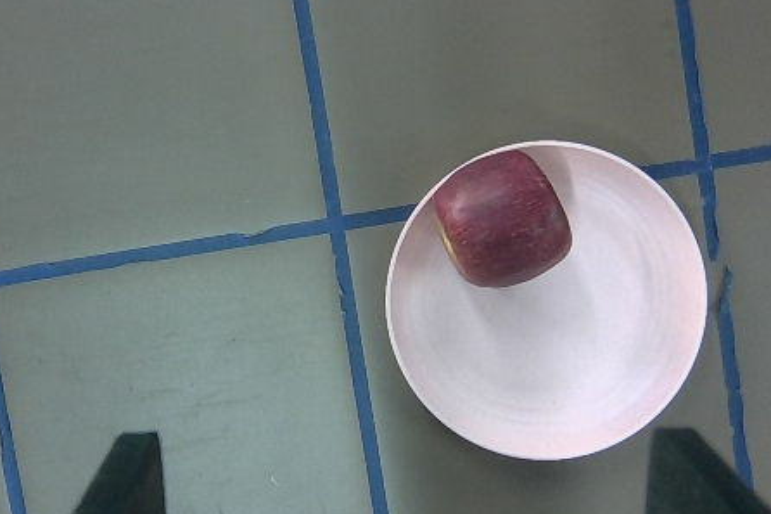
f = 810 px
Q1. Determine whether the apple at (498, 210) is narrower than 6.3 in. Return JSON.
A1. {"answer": true}

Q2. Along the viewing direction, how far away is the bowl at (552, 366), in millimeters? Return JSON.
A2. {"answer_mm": 519}

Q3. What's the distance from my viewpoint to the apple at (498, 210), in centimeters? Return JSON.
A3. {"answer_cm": 44}

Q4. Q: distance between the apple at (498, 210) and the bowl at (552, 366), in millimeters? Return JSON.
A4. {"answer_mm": 132}

